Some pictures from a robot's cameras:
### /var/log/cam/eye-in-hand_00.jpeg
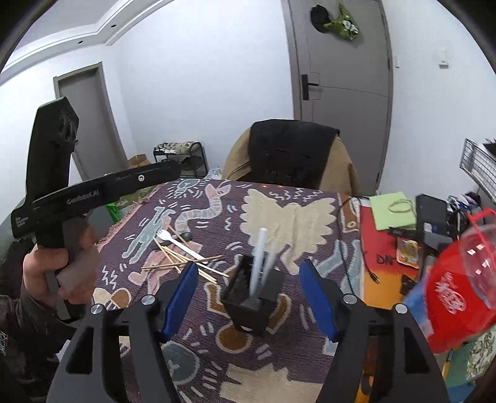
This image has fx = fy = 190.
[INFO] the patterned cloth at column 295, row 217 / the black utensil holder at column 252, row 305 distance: 312 mm
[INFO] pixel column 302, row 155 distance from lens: 575 mm
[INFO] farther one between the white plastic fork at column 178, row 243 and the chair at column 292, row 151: the chair
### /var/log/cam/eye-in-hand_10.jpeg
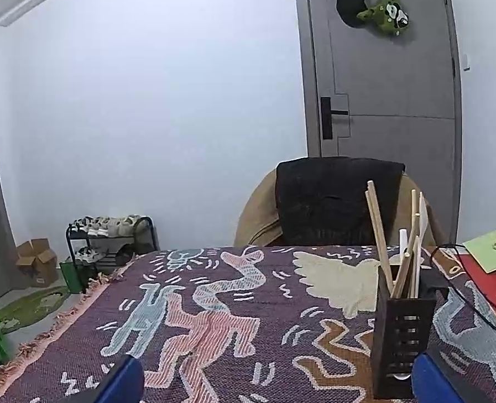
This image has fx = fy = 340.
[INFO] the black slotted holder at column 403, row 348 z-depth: 264 mm
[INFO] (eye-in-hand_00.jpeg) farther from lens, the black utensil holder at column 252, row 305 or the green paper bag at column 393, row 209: the green paper bag
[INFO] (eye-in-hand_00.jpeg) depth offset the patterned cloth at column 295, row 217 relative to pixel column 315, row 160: -93 mm
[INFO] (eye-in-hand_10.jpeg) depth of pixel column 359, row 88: 1700 mm
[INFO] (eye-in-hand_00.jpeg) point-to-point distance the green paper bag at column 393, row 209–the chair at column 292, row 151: 366 mm
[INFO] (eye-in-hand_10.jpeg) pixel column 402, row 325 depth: 260 mm
